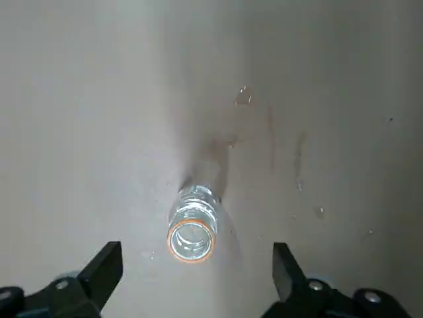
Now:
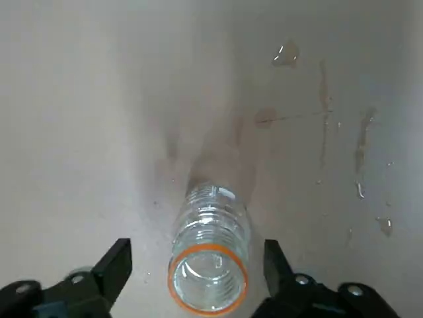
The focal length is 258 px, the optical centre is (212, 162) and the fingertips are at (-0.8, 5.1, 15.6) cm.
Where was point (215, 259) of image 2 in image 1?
[194, 229]
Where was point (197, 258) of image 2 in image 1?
[184, 229]
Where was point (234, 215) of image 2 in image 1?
[208, 204]
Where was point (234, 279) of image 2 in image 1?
[206, 241]
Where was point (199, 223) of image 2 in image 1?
[185, 208]
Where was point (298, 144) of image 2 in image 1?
[254, 157]
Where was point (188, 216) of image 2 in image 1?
[179, 205]
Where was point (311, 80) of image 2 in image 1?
[261, 114]
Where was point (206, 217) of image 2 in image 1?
[190, 205]
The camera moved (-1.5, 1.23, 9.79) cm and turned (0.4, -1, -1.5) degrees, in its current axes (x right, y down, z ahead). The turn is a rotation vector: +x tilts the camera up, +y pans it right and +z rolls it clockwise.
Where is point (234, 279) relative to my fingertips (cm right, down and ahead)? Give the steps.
Match in image 1: (206, 241)
Lens distortion: small
With the camera's turn undone = (206, 241) rotated by (-0.4, 1, 1.5) degrees = (208, 243)
Shift in y = 243 - 279 = -36 px
Pixels from centre = 243 - 162 = 81 px
Depth = (focal length * move down - pixels from centre * move ahead) / shift = (258 * 1.23 - 81 * 9.79) / (-36) = (317.34 - 792.99) / (-36) = -475.65 / (-36) = 13.2 cm
Right of the camera = (x - centre x) * depth / focal length = (234 - 212) * 13.2 / 258 = 1.1 cm
Down from the camera = (y - centre y) * depth / focal length = (279 - 162) * 13.2 / 258 = 6.0 cm
From the fingertips = (right, down, depth) - fingertips = (1.1, 6.0, 13.2) - (-0.8, 5.1, 15.6) = (1.9, 0.9, -2.4) cm
Would closing now pinch that exact spot? yes
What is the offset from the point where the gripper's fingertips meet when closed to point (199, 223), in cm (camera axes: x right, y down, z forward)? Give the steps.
Match in image 1: (185, 208)
Lens distortion: small, but the parallax is too slight for a reliable depth
Depth ≈ 17.8 cm
Right of the camera = (x - centre x) * depth / focal length = (199 - 212) * 17.8 / 258 = -0.9 cm
Down from the camera = (y - centre y) * depth / focal length = (223 - 162) * 17.8 / 258 = 4.2 cm
From the fingertips = (right, down, depth) - fingertips = (-0.9, 4.2, 17.8) - (-0.8, 5.1, 15.6) = (-0.1, -0.9, 2.2) cm
Would closing now pinch that exact spot? no
